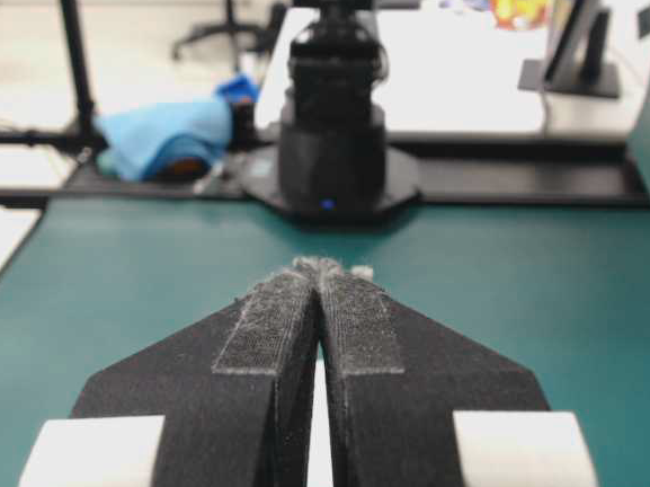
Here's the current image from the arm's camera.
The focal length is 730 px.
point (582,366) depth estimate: 59 centimetres
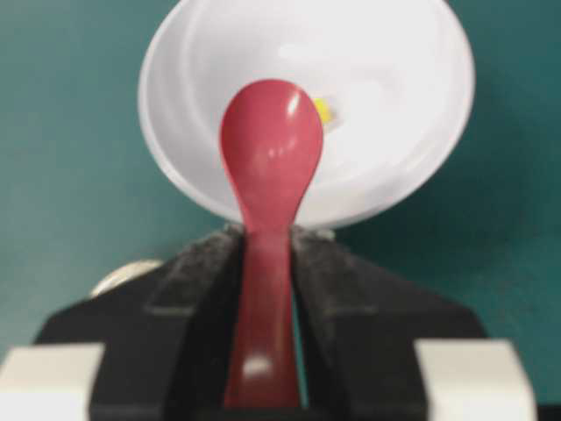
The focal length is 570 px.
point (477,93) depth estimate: 33 centimetres
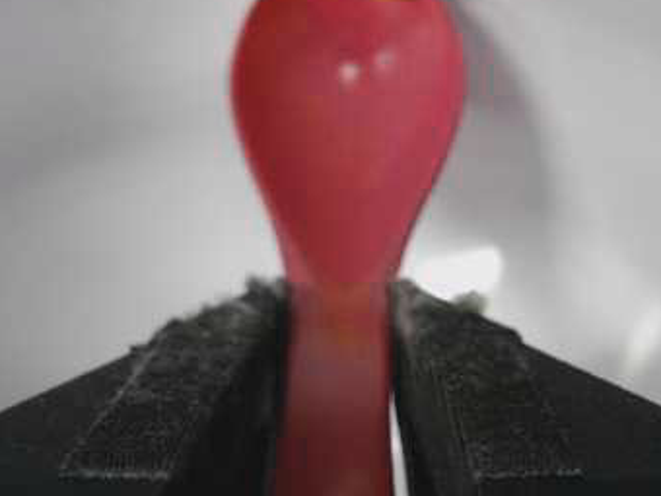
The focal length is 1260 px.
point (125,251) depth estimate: 24 centimetres
